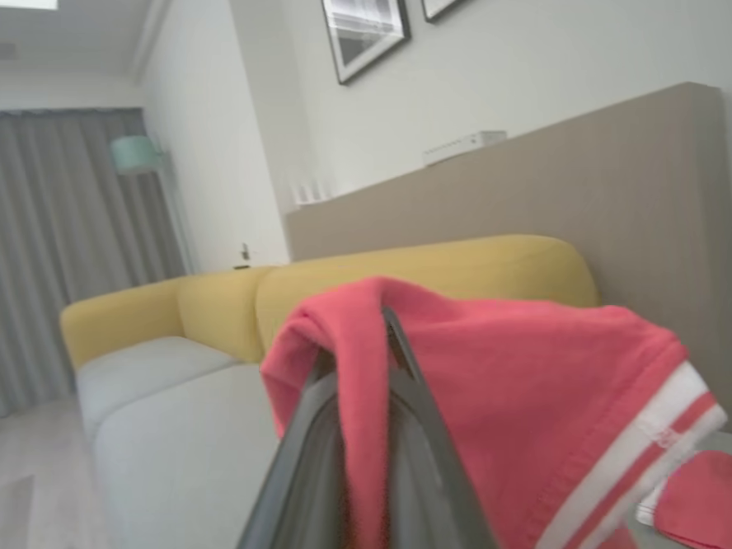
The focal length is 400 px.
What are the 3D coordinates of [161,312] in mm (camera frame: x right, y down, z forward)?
(-1263, 237, 2454)

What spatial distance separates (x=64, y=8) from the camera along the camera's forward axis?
231.2cm

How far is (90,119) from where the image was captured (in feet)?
10.153

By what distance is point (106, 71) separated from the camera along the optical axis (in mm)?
3085

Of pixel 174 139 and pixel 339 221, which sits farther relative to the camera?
pixel 174 139

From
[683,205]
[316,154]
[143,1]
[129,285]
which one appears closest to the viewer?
[683,205]

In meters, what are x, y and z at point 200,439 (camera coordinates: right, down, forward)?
(-0.372, 0.373, 0.885)

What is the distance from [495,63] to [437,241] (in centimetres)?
55.1

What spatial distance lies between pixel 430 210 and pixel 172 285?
2010 mm

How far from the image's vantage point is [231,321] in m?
1.723

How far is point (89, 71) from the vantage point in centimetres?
302.9

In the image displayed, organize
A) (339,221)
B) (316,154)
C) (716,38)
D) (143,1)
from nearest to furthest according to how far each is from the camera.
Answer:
(716,38) → (339,221) → (316,154) → (143,1)

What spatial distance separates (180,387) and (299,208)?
2.828 ft

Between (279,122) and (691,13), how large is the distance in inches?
59.72

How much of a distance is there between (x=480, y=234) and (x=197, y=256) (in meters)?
2.538

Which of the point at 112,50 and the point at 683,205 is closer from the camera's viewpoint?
the point at 683,205

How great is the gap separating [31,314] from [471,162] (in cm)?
323.5

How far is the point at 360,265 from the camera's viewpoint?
3.497 feet

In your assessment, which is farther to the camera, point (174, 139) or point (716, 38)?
point (174, 139)

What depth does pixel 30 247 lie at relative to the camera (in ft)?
9.199

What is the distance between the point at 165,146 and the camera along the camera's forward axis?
9.946 feet

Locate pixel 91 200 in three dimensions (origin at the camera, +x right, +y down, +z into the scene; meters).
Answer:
(-2.112, -0.570, 3.064)

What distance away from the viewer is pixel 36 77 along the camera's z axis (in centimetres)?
282.7
